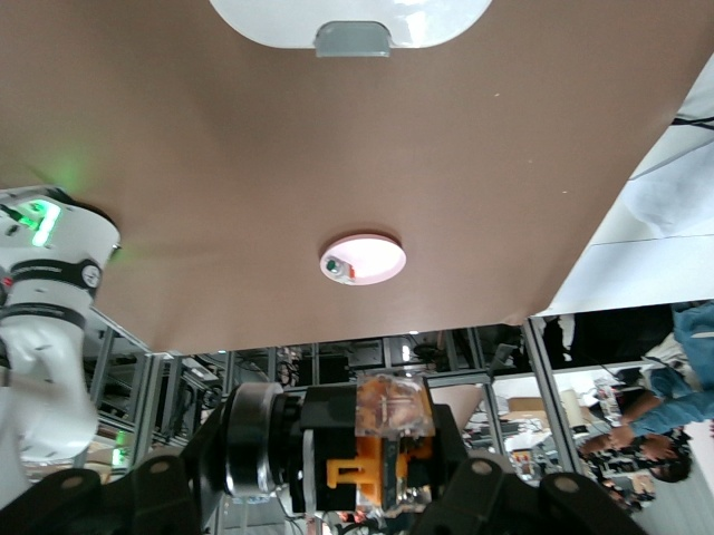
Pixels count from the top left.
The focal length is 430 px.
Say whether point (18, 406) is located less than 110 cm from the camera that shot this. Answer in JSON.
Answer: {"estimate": true}
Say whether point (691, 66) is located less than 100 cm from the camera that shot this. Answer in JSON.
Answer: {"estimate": true}
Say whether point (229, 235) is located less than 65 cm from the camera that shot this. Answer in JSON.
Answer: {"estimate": false}
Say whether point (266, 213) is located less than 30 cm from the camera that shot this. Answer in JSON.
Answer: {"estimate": false}
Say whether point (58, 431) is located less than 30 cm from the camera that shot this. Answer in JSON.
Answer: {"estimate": false}
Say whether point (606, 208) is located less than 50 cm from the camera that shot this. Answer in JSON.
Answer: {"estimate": false}
